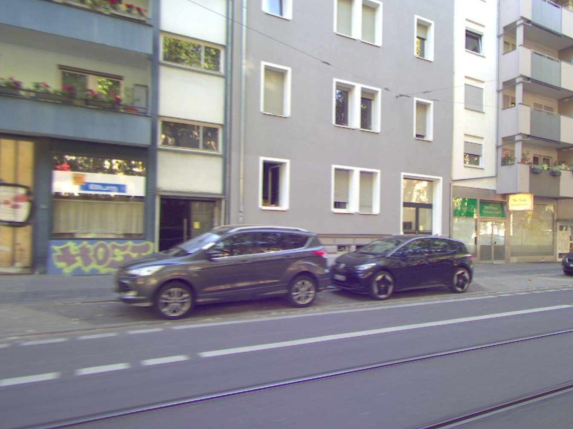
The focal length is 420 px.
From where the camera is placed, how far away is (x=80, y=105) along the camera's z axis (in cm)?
1272

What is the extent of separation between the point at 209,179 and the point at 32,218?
5124 mm

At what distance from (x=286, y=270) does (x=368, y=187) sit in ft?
31.9

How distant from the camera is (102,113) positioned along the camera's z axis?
12904mm

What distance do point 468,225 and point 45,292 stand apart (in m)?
17.8

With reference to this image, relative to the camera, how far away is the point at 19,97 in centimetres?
1217

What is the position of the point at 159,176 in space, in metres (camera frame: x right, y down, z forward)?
(-4.06, -1.17, 14.11)

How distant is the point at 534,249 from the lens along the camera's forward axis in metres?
22.5

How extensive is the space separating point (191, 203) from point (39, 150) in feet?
14.9

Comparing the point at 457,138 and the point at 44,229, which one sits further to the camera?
the point at 457,138

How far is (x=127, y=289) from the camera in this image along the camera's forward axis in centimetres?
792

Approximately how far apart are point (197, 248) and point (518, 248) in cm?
1994

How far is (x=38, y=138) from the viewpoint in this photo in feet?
42.0

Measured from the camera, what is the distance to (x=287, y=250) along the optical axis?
9033mm

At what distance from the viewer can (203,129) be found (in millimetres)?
16493

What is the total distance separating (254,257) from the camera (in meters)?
8.64

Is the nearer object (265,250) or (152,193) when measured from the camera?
(265,250)

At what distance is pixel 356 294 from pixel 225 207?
20.8 feet

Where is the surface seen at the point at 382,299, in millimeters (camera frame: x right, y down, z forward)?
(2324, 1980, 9812)

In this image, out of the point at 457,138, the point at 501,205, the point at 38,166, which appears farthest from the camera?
the point at 501,205

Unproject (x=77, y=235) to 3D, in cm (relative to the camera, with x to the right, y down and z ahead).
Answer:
(-610, 63, 1314)

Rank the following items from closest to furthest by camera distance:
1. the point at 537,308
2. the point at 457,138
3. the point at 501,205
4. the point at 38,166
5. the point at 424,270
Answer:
1. the point at 537,308
2. the point at 424,270
3. the point at 38,166
4. the point at 457,138
5. the point at 501,205

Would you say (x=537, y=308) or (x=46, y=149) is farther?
(x=46, y=149)
